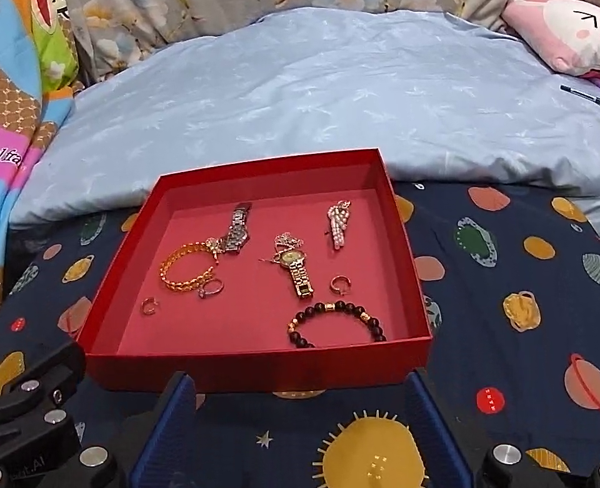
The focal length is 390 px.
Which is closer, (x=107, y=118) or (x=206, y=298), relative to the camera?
(x=206, y=298)

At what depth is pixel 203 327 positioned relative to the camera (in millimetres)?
303

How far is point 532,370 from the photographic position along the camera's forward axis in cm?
23.0

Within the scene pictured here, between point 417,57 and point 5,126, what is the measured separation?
2.736 ft

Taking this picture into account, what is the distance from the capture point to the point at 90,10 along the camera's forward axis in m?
0.911

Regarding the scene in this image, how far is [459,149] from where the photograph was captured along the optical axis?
0.413 meters

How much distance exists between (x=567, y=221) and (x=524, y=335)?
184 millimetres

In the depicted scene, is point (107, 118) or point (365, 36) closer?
point (107, 118)

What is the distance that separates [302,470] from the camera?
0.204m

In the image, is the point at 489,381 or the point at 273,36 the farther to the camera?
the point at 273,36

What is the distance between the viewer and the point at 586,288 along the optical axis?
277mm

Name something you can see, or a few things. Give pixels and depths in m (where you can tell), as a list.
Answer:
- sparkly clip [339, 224]: 0.358 m
- pink cushion [585, 32]: 0.619 m
- dark bead bracelet [337, 323]
- light blue pillow [359, 99]: 0.554 m
- gold watch [295, 267]: 0.331 m
- red box [260, 361]: 0.222 m

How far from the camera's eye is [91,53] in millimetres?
945

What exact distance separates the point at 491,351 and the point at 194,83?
734 mm

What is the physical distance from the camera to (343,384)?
0.239 m

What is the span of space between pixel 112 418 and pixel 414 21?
1.118m

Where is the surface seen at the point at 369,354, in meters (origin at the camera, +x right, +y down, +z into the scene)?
(0.040, 0.063, 0.216)

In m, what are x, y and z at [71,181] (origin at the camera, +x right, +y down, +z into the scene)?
(-0.324, -0.096, 0.481)
